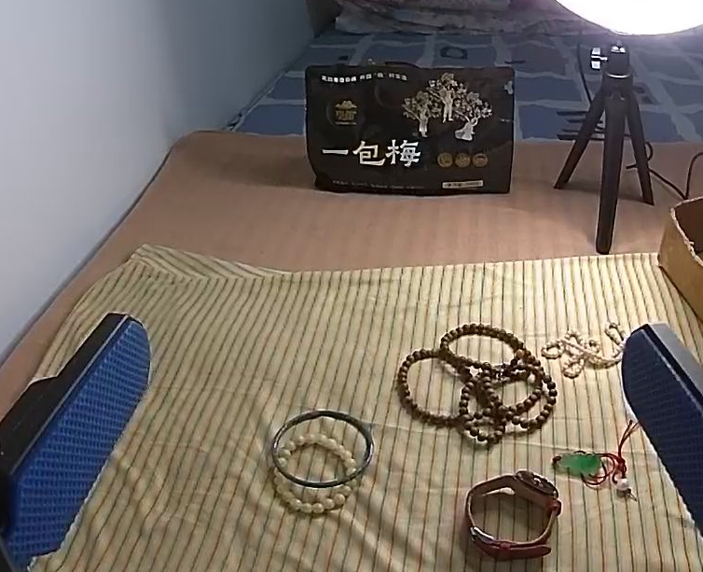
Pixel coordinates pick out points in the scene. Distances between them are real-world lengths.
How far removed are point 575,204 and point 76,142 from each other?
1.830ft

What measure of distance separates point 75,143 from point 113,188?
0.09 m

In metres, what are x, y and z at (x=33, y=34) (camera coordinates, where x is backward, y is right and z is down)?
(-0.460, -0.316, -0.226)

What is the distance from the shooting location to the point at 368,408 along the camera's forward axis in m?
0.42

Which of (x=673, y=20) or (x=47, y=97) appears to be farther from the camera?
(x=47, y=97)

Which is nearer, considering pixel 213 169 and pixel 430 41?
pixel 213 169

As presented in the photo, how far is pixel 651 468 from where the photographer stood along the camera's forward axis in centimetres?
34.6

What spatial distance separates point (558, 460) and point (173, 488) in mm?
263

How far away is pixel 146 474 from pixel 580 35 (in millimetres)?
1238

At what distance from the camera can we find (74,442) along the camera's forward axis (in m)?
0.09

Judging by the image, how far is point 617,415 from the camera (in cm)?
38.5

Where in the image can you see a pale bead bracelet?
(323,456)

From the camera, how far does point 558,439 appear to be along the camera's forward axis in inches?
14.95

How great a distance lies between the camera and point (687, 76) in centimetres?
92.8

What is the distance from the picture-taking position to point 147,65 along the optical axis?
2.189 ft

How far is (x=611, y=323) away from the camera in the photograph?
457 mm

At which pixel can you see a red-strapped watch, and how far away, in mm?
(512, 514), 342 mm

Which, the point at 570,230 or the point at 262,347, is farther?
the point at 570,230

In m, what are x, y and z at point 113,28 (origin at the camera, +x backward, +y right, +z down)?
(-0.581, -0.284, -0.286)
